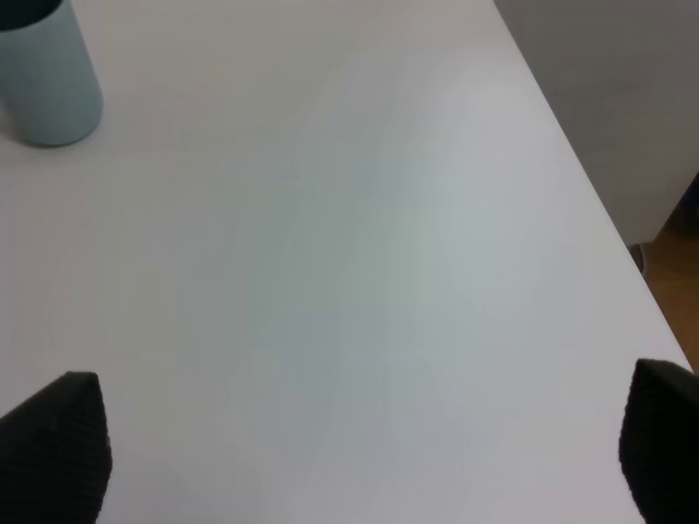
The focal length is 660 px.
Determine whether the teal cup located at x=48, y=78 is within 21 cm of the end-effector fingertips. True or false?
false

